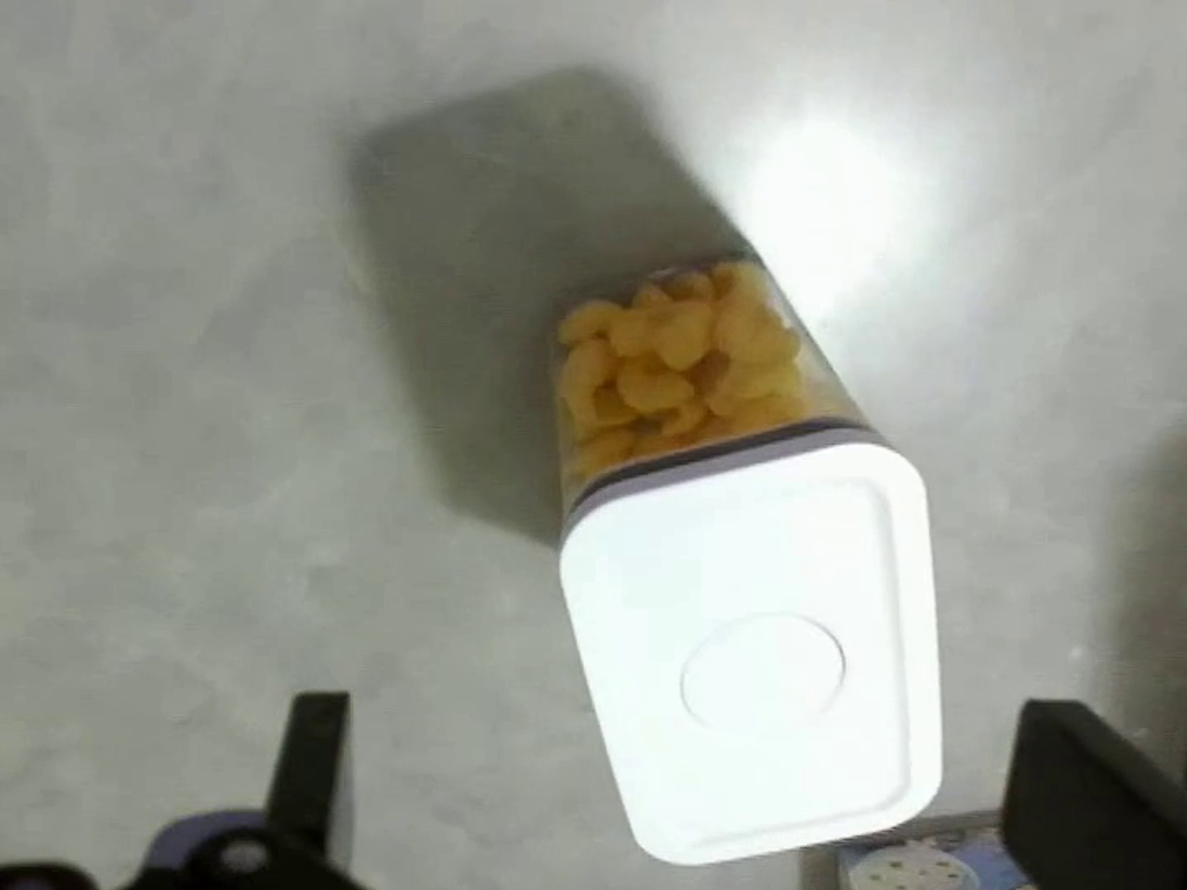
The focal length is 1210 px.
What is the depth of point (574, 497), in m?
0.36
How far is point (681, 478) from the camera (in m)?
0.34
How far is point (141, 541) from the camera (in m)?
0.54
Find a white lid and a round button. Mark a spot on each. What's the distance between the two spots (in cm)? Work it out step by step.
White lid: pixel (746, 556), depth ≈ 35.3 cm
Round button: pixel (767, 664), depth ≈ 37.8 cm
Offset across the image ≈ 3.5 cm
Depth offset = 37.8 - 35.3 = 2.5 cm
Distance = √(offset across the image² + depth offset²) = √(3.5² + 2.5²) = 4.3 cm
